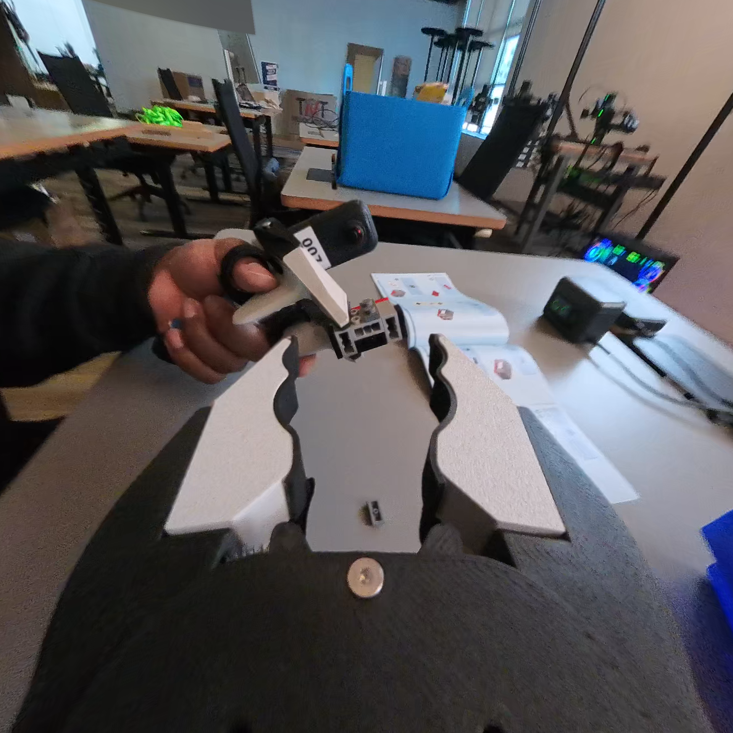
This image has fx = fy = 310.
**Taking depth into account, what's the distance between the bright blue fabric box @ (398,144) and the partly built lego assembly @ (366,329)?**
112.9 cm.

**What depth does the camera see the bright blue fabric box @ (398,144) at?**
101.9 cm.

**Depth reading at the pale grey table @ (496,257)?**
60.5 cm.

